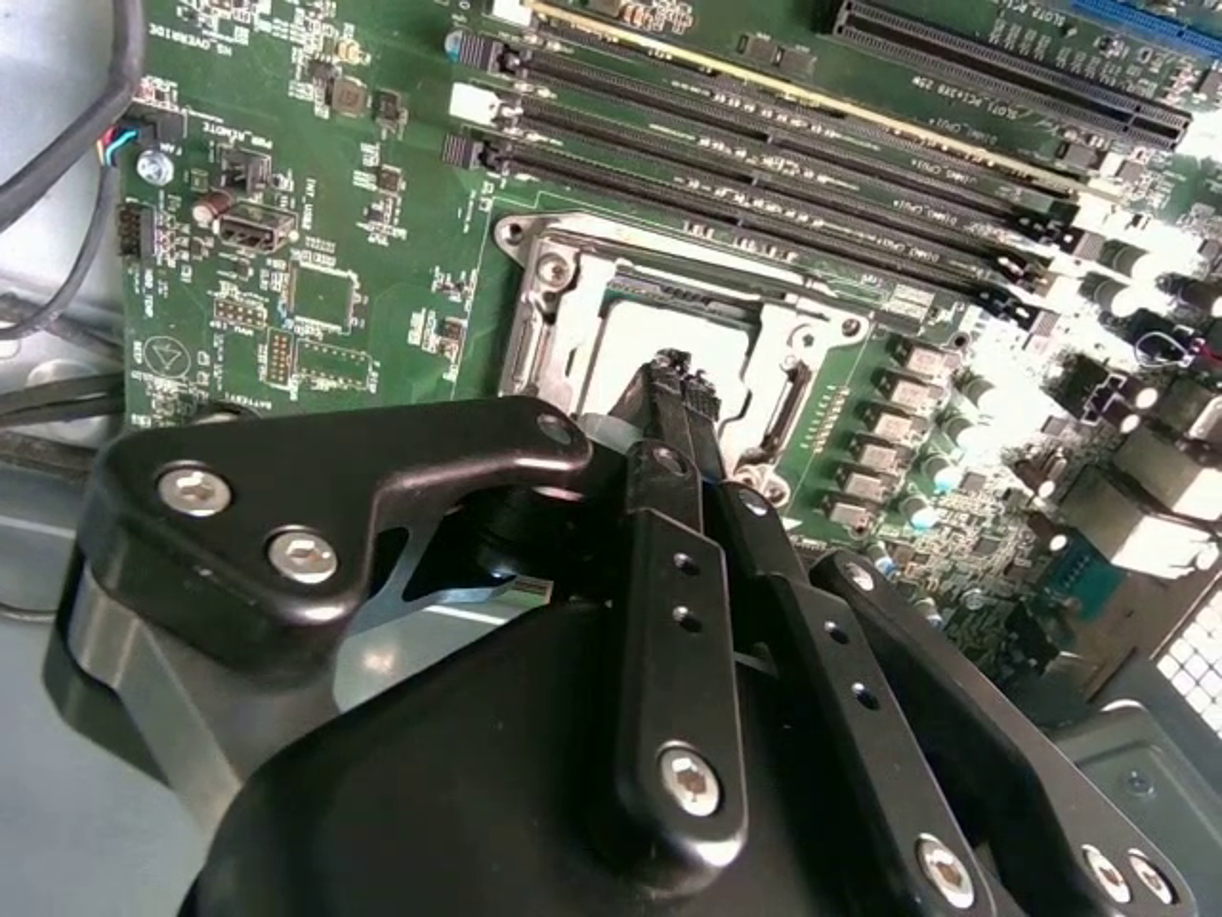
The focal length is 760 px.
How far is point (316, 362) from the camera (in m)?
0.21
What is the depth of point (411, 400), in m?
0.21
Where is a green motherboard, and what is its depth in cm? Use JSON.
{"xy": [791, 157], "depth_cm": 18.2}
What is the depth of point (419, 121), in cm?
17.9
